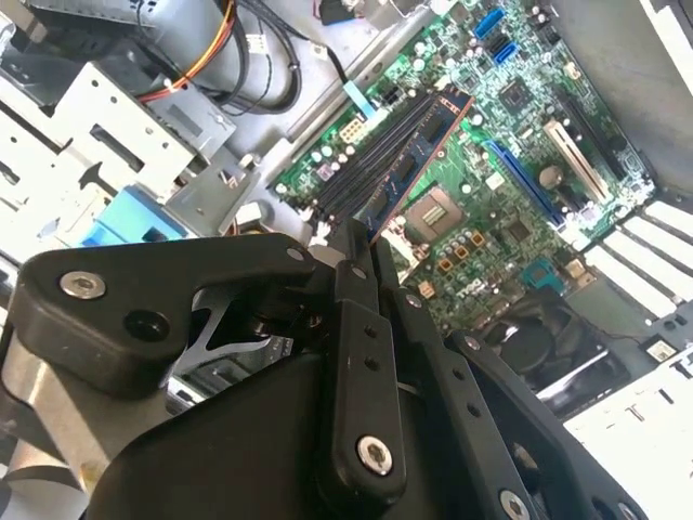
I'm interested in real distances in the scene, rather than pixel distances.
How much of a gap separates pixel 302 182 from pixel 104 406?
1.040ft

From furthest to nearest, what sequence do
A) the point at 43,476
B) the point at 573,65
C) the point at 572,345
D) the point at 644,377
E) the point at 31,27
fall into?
the point at 43,476 > the point at 573,65 > the point at 572,345 > the point at 644,377 > the point at 31,27

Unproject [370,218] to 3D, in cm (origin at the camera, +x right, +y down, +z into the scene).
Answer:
(0.9, -1.5, 15.4)

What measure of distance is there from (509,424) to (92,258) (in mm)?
90

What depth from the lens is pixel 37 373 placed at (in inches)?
2.62

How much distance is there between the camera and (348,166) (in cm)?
35.7

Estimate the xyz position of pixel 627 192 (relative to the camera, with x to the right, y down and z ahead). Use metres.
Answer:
(0.249, -0.059, 0.375)

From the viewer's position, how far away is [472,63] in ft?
1.078

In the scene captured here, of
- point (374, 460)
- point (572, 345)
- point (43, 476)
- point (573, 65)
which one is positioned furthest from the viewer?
point (43, 476)

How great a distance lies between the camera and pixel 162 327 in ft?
0.232

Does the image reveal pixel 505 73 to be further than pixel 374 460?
Yes

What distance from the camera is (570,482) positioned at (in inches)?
3.02

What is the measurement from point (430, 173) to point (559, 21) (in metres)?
0.141

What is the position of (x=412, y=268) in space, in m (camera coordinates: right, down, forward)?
(0.061, 0.008, 0.396)

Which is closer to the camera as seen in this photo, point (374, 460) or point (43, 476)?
point (374, 460)

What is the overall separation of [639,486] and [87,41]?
0.766 m

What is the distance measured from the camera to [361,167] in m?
0.357

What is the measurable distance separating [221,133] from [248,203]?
0.219ft

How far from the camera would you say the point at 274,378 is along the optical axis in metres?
0.078

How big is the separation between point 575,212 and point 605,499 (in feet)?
1.160

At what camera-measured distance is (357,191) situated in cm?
36.6

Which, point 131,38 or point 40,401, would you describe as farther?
point 131,38

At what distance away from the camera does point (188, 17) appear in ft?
1.067
